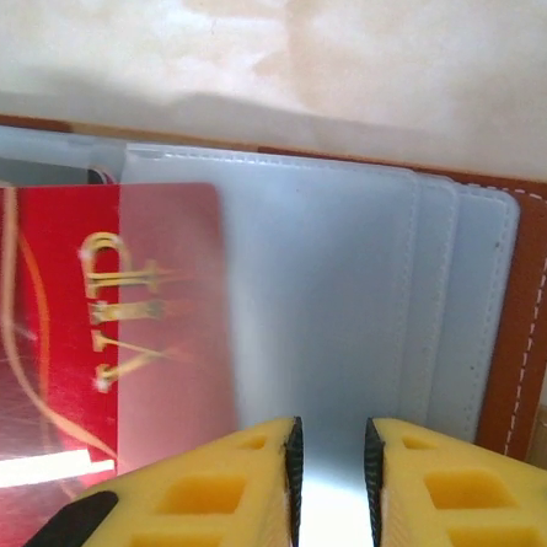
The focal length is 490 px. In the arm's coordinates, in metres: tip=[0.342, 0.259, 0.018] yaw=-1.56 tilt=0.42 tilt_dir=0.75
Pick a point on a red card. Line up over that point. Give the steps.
Red card: pixel (63, 316)
Where the gripper would land: (338, 438)
Error right in the image ≈ -0.046 m
Error up in the image ≈ 0.025 m
Image right, in the arm's axes = (cos(yaw), sin(yaw)) = (cos(-1.56), sin(-1.56)) = (0.011, -1.000)
Image up, in the arm's axes = (-sin(yaw), cos(yaw)) = (1.000, 0.011)
Move = error right * image right + error up * image up = -0.046 * (0.011, -1.000) + 0.025 * (1.000, 0.011) = (0.024, 0.046) m
Goal = tip + move = (0.342, 0.259) + (0.024, 0.046) = (0.366, 0.305) m
Distance to move = sqrt(0.024^2 + 0.046^2) = 0.052 m
Lined up already (within 0.02 m)? 0.052 >= 0.02, so no
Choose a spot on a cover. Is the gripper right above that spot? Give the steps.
Cover: pixel (527, 316)
Where the gripper would land: (338, 438)
Error right in the image ≈ 0.033 m
Error up in the image ≈ 0.026 m
Image right, in the arm's axes = (cos(yaw), sin(yaw)) = (cos(-1.56), sin(-1.56)) = (0.011, -1.000)
Image up, in the arm's axes = (-sin(yaw), cos(yaw)) = (1.000, 0.011)
Move = error right * image right + error up * image up = 0.033 * (0.011, -1.000) + 0.026 * (1.000, 0.011) = (0.026, -0.033) m
Goal = tip + move = (0.342, 0.259) + (0.026, -0.033) = (0.368, 0.226) m
Distance to move = sqrt(0.026^2 + (-0.033)^2) = 0.042 m
Lined up (within 0.02 m)? 0.042 >= 0.02, so no
